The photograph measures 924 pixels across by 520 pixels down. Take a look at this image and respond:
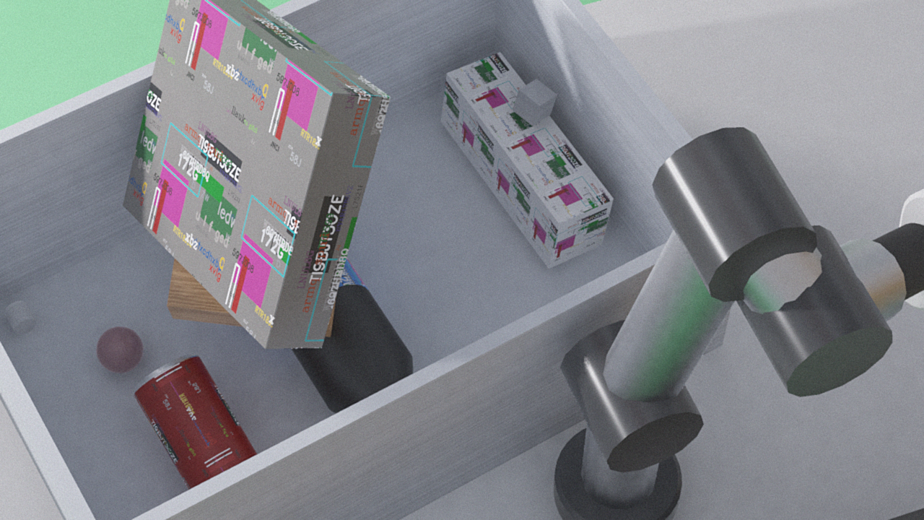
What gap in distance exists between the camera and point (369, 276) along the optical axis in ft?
5.890

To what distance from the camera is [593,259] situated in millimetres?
1805

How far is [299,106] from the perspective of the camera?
1449mm

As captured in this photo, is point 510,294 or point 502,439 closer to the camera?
point 502,439

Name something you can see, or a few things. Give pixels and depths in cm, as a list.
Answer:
- can [193, 419]: 162.0 cm
- box [525, 162]: 177.1 cm

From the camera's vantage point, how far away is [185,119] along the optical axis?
1593 millimetres

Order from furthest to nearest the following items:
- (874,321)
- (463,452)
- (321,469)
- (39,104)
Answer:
(39,104) → (463,452) → (321,469) → (874,321)

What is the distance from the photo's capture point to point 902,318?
177.3 cm

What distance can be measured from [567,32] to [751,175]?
44.5 centimetres

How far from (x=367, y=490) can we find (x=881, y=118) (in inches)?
26.79

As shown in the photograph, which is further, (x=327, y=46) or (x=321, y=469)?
(x=327, y=46)

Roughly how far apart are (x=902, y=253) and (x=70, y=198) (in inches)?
29.80

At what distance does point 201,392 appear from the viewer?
1631mm

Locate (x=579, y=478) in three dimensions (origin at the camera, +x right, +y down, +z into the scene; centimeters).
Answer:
(10.2, 19.0, 164.6)

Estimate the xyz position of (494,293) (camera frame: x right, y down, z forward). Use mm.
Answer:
(31, 32, 1785)

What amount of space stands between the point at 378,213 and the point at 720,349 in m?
0.355

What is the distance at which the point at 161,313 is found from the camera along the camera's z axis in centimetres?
177.4

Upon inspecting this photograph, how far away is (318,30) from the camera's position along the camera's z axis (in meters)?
1.730
